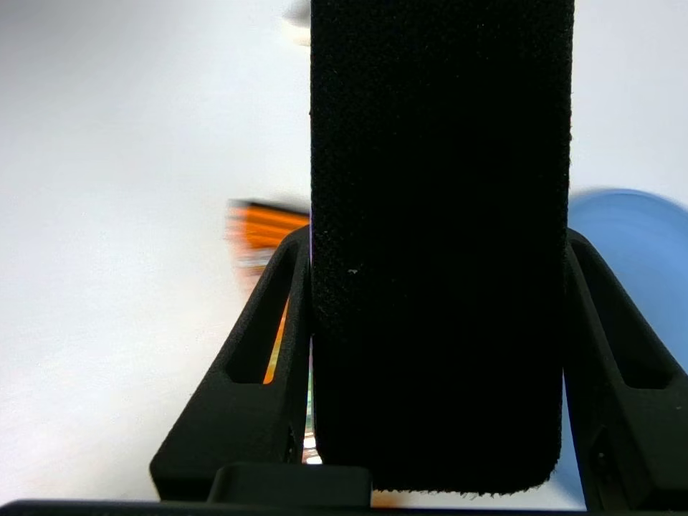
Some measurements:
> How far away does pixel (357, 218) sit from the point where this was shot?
About 91 mm
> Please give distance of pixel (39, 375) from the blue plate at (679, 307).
About 391 mm
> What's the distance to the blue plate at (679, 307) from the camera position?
About 307 mm
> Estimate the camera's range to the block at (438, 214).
About 89 mm
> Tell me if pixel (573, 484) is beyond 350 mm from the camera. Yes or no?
No
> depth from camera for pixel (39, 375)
About 237 mm
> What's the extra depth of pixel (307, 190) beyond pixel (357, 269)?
About 190 mm
